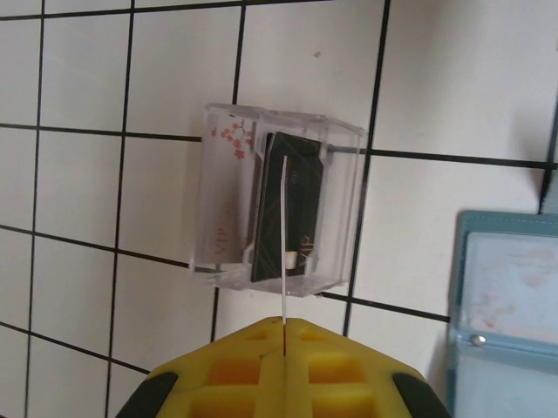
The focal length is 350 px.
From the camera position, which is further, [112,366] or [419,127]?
[112,366]

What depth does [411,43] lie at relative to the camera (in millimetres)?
213

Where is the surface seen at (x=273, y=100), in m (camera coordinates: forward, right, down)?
(0.243, -0.003, -0.078)

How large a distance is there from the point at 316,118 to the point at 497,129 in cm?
10.7

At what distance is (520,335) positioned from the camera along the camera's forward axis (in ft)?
0.638

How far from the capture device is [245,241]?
21.0cm

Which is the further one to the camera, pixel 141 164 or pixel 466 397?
pixel 141 164

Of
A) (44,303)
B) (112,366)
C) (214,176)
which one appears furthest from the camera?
(44,303)

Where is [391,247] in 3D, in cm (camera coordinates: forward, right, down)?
(22.3, 7.4, 2.4)

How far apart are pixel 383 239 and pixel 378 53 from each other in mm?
120

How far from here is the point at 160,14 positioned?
27.0 centimetres

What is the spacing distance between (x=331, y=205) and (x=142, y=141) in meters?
0.164

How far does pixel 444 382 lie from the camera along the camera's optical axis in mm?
217

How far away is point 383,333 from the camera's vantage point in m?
0.228

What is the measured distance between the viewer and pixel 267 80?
0.802ft

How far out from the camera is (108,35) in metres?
0.287

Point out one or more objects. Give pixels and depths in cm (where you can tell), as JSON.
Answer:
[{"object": "thin credit card", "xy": [285, 226], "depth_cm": 20.6}, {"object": "dark card", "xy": [297, 200], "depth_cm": 20.9}, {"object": "clear box", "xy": [349, 200]}]

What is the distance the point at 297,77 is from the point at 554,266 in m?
0.192
